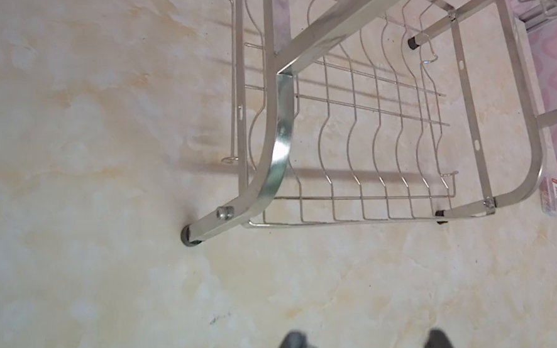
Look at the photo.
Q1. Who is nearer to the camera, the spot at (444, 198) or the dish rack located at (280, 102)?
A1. the dish rack located at (280, 102)

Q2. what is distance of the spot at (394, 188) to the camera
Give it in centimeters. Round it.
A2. It's roughly 48 centimeters from the lens.

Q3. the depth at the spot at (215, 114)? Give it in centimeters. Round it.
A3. It's 39 centimeters away.

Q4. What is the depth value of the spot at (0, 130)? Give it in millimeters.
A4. Looks like 311 millimeters.

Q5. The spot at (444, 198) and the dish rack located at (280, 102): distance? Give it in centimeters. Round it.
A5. About 36 centimeters.

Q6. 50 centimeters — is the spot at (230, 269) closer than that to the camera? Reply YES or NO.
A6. YES

